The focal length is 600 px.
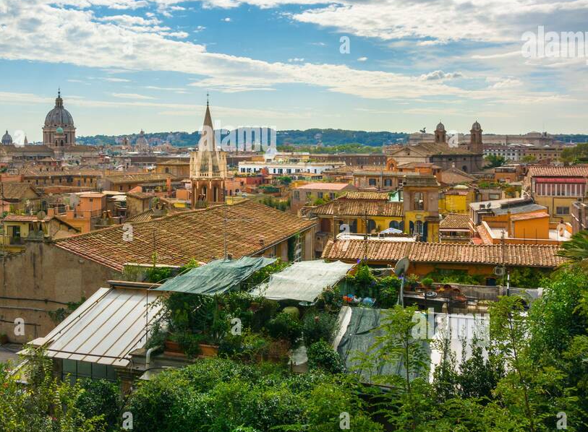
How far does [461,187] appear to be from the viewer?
43.4 m

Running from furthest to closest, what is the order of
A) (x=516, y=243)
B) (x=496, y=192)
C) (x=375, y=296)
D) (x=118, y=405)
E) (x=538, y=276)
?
(x=496, y=192)
(x=516, y=243)
(x=538, y=276)
(x=375, y=296)
(x=118, y=405)

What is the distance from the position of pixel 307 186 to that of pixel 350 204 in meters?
25.1

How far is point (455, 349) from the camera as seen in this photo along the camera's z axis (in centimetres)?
1064

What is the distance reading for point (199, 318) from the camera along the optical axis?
10.3 m

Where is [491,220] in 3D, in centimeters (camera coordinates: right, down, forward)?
(796, 14, 2551)

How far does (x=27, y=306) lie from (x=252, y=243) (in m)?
6.69

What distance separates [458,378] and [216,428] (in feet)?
12.2

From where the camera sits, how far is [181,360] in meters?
9.87

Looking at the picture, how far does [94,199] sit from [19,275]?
21.4 metres

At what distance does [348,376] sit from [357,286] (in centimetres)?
444

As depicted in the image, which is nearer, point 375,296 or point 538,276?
point 375,296

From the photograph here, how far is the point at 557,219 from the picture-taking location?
3233 cm

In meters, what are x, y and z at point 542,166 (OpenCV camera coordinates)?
(18.63, -3.84, 47.49)

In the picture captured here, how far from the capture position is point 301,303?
10.5 m

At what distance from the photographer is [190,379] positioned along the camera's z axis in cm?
861

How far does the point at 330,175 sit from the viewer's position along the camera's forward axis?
75842 millimetres

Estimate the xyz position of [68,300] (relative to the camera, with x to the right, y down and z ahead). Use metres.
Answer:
(-5.39, 2.03, 14.14)

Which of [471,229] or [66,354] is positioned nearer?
[66,354]

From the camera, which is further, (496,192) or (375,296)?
(496,192)

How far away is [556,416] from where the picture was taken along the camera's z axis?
22.4 feet

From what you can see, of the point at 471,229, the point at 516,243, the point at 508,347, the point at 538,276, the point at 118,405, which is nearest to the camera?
the point at 508,347

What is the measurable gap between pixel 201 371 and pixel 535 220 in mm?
19282
